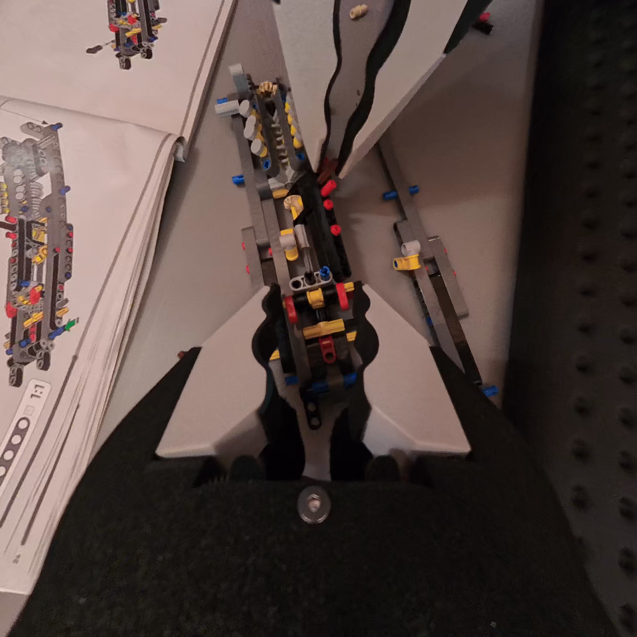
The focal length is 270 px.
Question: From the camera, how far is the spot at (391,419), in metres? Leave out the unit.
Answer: 0.069

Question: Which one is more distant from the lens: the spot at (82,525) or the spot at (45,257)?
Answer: spot at (45,257)

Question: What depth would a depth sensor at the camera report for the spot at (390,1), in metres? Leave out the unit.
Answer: 0.210

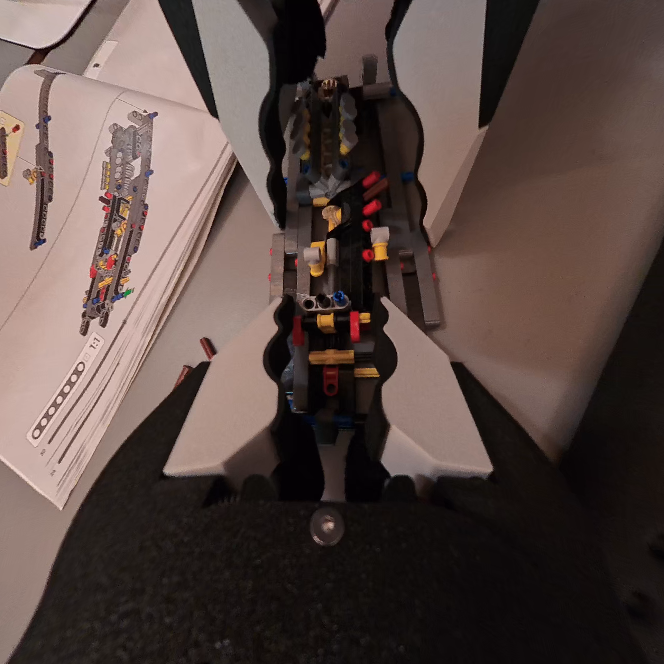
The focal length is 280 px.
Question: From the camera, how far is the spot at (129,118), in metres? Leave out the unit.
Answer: 0.195

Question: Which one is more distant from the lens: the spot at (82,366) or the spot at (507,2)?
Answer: spot at (82,366)

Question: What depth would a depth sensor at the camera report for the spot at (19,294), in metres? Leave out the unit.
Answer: 0.205

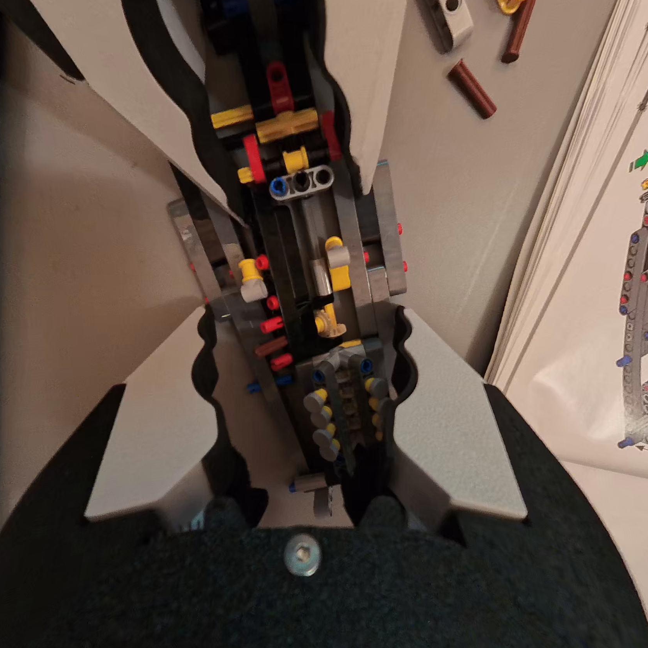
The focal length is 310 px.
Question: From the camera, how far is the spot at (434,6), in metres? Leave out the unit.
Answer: 0.124

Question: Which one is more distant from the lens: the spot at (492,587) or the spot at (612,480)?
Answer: spot at (612,480)

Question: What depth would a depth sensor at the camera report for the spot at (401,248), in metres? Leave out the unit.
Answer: 0.138

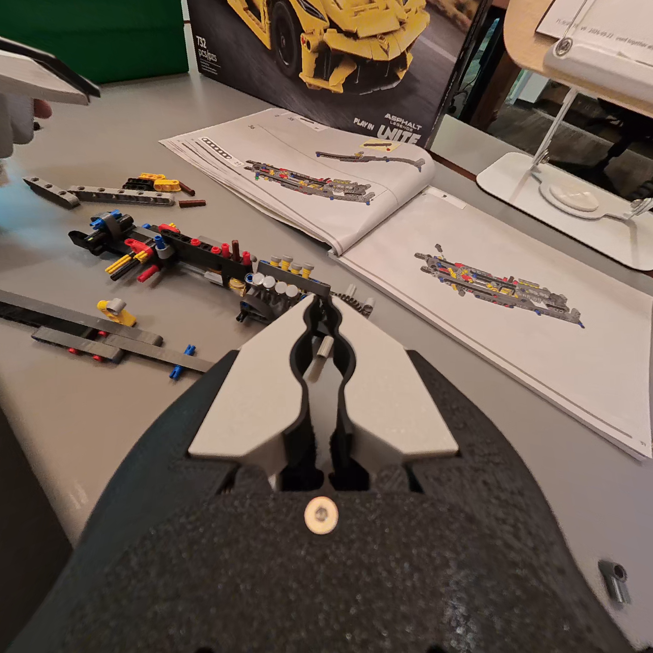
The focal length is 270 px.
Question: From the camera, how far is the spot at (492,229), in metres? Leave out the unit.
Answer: 0.309

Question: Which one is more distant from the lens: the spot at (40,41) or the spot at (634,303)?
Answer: spot at (40,41)

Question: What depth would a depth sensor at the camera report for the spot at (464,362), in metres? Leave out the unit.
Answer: 0.211

